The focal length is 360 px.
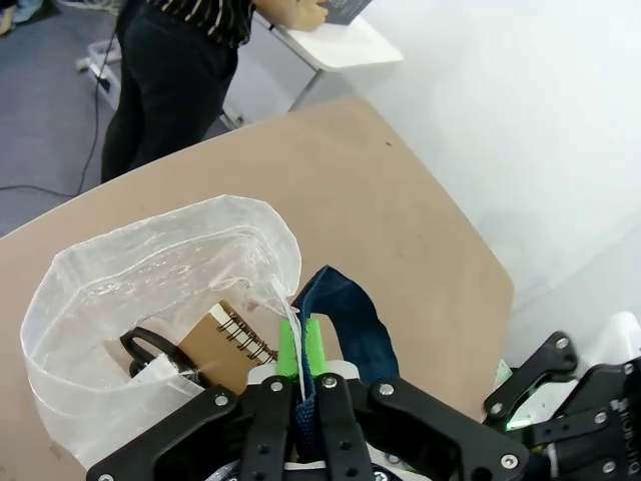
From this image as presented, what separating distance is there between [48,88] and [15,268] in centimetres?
160.2

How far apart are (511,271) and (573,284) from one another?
28.8 centimetres

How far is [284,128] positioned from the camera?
1.804ft

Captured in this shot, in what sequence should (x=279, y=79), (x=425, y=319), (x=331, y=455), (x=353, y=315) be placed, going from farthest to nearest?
(x=279, y=79) > (x=425, y=319) > (x=353, y=315) > (x=331, y=455)

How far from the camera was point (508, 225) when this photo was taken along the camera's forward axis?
1337 millimetres

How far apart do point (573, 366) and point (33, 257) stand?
1.359 feet

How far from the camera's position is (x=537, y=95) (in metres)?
1.026

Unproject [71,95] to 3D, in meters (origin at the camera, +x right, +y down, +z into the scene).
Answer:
(-1.192, -0.758, 1.263)

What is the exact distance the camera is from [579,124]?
98.9 centimetres

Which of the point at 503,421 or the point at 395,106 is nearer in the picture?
the point at 503,421

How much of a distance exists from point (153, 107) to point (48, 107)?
998 mm

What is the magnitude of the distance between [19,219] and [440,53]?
1639 millimetres

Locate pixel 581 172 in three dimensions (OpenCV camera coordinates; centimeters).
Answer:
(92.2, -31.2, 106.6)

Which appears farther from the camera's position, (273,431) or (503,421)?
(503,421)

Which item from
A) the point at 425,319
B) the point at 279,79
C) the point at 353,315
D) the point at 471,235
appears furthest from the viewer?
the point at 279,79

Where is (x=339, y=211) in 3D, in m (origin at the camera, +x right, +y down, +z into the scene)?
(0.017, -0.070, 0.533)

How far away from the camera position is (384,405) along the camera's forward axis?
99 millimetres

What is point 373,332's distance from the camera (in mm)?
210

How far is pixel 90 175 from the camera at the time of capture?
1.189 metres

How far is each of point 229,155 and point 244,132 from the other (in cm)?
5.9

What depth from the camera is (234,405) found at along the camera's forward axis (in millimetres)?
97

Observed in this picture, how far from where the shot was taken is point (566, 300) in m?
1.332

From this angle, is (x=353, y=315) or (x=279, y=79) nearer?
(x=353, y=315)
